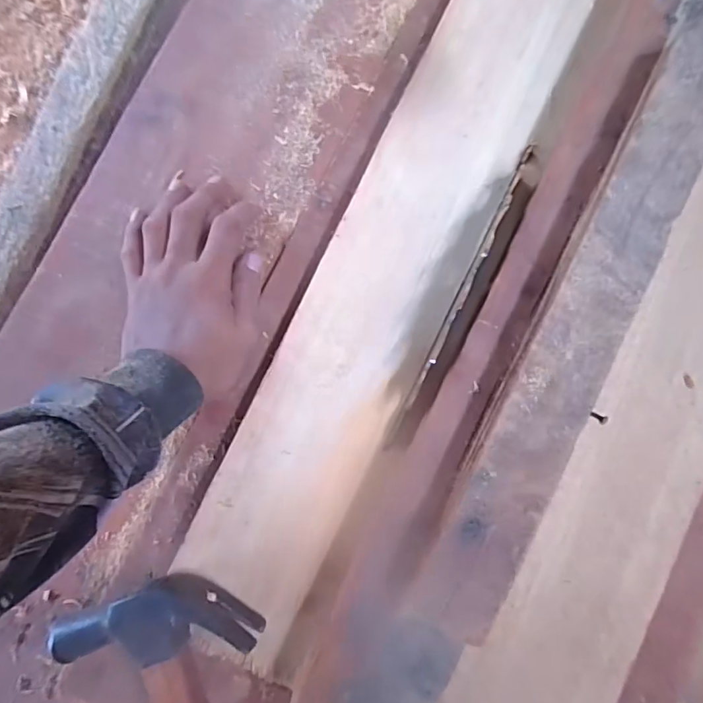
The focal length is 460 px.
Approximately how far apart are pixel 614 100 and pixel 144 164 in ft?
1.132

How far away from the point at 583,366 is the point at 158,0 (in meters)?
0.485

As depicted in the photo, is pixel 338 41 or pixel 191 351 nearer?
pixel 191 351

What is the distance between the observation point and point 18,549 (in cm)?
21.7

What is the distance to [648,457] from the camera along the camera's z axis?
1.002 feet

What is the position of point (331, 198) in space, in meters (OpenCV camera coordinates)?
(-0.014, -0.118, 0.357)

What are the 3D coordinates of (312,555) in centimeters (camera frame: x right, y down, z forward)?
(-2.5, 13.8, 31.5)

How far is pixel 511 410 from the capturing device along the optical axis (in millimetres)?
257

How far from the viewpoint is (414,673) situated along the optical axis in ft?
0.869

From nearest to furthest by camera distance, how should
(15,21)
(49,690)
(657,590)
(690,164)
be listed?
(690,164)
(657,590)
(49,690)
(15,21)

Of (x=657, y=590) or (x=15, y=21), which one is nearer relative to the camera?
(x=657, y=590)

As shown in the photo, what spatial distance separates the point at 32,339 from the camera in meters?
0.366

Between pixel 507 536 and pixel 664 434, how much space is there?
15.0cm

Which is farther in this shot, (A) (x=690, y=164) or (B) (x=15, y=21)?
(B) (x=15, y=21)

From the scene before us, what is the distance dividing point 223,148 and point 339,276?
0.480 feet

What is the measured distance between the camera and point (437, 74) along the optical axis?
34.0cm

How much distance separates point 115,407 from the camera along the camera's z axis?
10.34 inches

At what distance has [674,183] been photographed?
0.860ft

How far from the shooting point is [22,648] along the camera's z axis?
0.342 meters

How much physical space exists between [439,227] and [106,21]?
0.362 m

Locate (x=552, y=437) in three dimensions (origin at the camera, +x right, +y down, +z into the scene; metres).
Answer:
(0.112, 0.048, 0.251)

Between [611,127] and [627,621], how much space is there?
32.7 centimetres

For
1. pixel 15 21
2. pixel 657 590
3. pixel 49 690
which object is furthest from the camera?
pixel 15 21
